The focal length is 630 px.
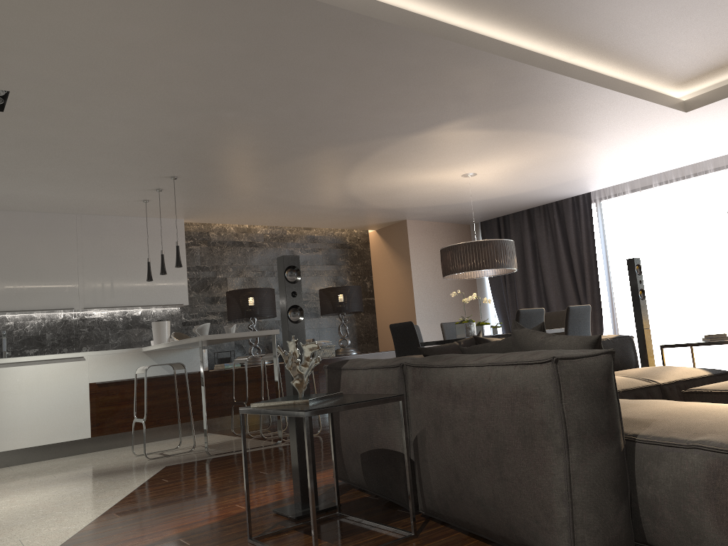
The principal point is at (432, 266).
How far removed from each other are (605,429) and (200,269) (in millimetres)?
6860

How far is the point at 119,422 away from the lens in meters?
6.40

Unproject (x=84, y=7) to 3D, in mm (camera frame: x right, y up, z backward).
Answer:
(-1656, 1236, -2981)

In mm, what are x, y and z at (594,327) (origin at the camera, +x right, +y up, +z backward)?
(2212, -828, -8547)

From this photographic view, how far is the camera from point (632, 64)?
4.75 m

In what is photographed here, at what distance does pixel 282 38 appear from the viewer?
345 centimetres

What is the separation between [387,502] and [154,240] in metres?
5.33

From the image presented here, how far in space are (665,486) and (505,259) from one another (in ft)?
14.7

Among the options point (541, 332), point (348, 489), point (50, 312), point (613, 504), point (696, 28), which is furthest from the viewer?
point (50, 312)

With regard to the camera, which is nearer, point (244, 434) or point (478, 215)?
point (244, 434)

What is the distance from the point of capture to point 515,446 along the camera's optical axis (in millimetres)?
2065

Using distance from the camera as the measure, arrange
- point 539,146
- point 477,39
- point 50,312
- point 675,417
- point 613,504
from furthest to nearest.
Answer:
point 50,312 > point 539,146 > point 477,39 > point 675,417 > point 613,504

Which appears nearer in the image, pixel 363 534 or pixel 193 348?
pixel 363 534

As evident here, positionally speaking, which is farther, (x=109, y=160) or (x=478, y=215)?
(x=478, y=215)

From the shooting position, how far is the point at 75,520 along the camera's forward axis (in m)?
3.36

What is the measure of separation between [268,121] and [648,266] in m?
5.45

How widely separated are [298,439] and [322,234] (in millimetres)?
6204

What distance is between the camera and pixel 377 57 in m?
3.80

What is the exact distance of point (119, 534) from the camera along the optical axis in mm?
2991

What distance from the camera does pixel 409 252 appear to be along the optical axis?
880cm

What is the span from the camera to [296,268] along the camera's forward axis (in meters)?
3.22

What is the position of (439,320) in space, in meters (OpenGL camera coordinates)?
(0.10, -0.77, -9.01)

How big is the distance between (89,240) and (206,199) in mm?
1387
